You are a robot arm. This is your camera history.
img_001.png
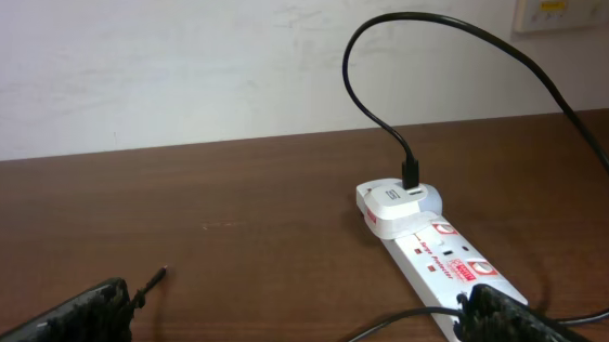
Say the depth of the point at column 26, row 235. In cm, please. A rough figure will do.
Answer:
44 centimetres
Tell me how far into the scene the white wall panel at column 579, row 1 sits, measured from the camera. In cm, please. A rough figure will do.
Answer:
51 centimetres
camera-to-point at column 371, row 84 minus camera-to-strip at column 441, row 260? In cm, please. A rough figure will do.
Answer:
29 centimetres
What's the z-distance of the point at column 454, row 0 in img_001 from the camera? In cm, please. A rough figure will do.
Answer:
52 centimetres
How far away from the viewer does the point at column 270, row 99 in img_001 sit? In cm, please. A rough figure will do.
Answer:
60 centimetres
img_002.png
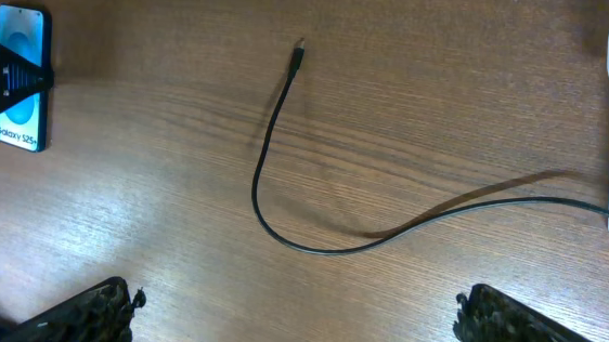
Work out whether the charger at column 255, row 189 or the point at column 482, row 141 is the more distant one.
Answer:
the charger at column 255, row 189
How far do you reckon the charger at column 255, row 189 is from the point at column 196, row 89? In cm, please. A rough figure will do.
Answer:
11 centimetres
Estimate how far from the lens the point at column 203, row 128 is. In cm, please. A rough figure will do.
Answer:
34 centimetres
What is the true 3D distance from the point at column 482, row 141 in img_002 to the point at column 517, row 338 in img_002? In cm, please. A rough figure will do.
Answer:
22 centimetres
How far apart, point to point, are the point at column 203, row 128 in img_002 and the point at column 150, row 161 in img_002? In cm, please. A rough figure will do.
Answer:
7 centimetres
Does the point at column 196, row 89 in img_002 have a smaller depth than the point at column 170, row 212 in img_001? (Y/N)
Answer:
Y
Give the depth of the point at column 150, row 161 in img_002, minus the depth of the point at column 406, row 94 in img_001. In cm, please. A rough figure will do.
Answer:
-23 centimetres
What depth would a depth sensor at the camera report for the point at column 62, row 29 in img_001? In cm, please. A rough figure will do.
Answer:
55 centimetres
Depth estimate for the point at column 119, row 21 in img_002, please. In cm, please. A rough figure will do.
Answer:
36 centimetres
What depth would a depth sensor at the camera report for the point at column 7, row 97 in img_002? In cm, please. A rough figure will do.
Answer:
34 centimetres
